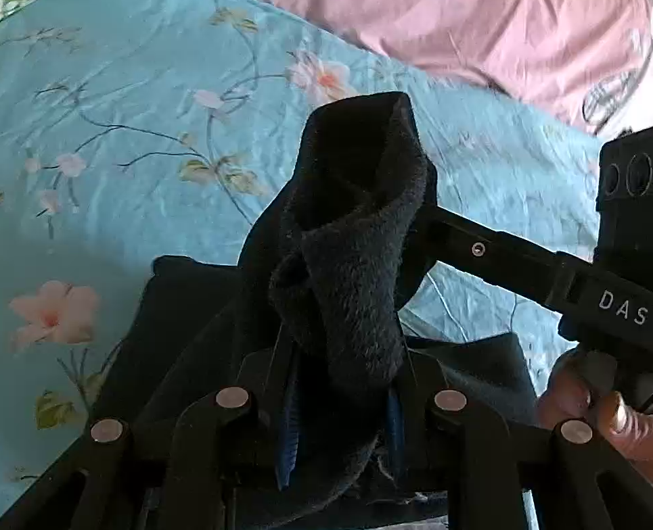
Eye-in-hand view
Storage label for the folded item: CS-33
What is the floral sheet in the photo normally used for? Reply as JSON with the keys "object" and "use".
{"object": "floral sheet", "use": "covering a bed"}
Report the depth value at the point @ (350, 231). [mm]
85 mm
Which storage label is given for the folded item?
The storage label for the folded item is CS-33.
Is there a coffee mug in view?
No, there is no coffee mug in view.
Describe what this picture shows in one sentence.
A black gripper holds a bunched-up piece of dark fabric above a light blue sheet with a floral pattern, with part of a hand visible at the right.
